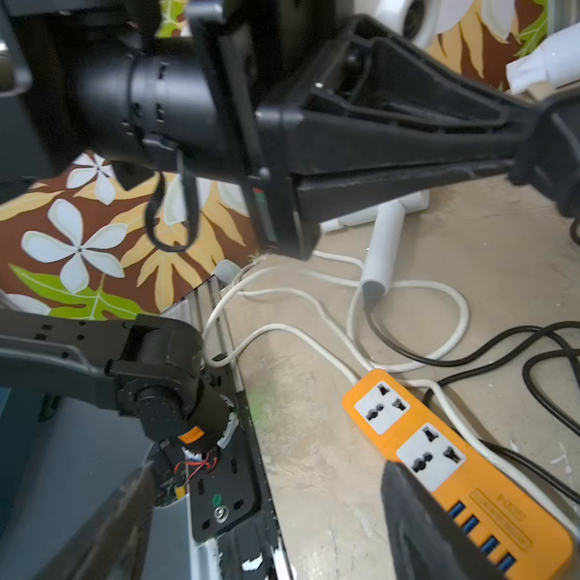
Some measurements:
The TCP must translate sideways to align with the orange strip at (475,493), by thirteen centimetres to the right.
For the fingertips to be even with the orange strip at (475,493), the arm must advance eight centimetres.
Per the wrist feed, pointing the jaws at the orange strip at (475,493) needs a move down.
